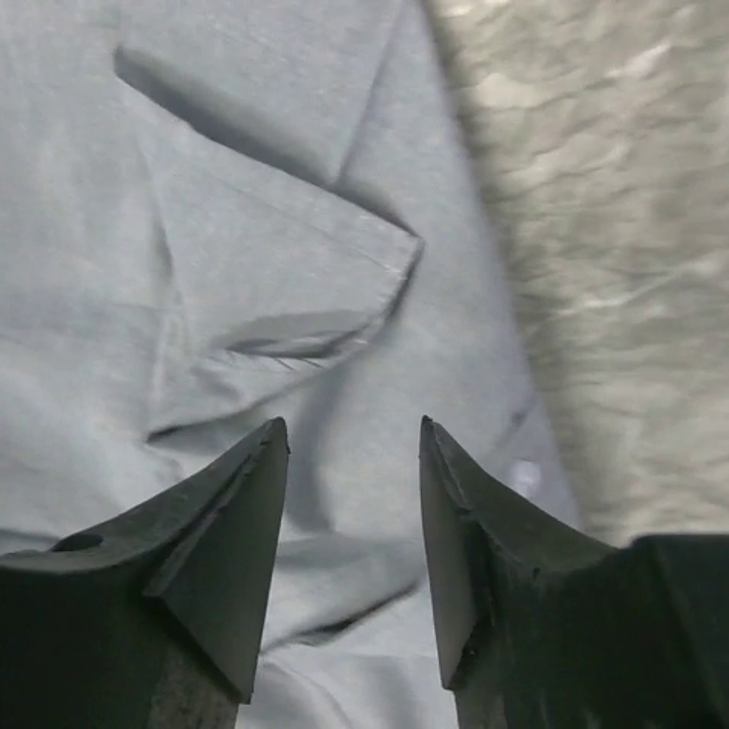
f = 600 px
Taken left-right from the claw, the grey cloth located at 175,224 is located 69 mm to the left.
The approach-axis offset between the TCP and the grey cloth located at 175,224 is 101 mm.
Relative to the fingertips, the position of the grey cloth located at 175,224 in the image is higher.
